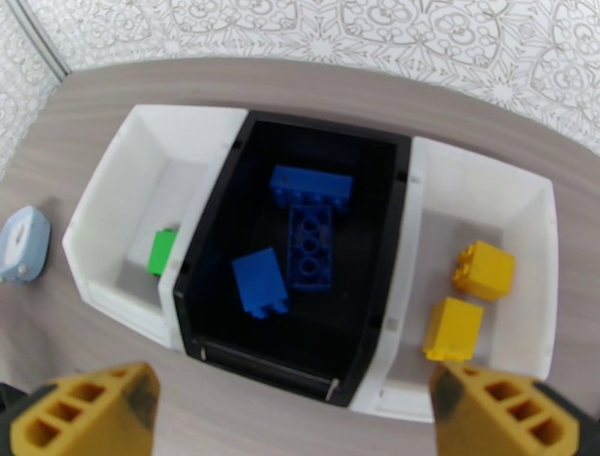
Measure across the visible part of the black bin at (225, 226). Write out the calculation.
Real size ~ 11.8 cm
Edges: (199, 223), (392, 276)
Apparent size = sqrt((392 - 199)**2 + (276 - 223)**2) = 200 px
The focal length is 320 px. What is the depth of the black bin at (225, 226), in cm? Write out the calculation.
Distance from the camera = focal length * real size / apparent size = 320 * 11.8 / 200 = 18.9 cm
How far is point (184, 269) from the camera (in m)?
0.18
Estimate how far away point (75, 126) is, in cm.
37.1
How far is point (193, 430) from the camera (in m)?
0.21
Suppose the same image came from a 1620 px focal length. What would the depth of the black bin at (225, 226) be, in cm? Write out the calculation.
Distance from the camera = focal length * real size / apparent size = 1620 * 11.8 / 200 = 95.6 cm
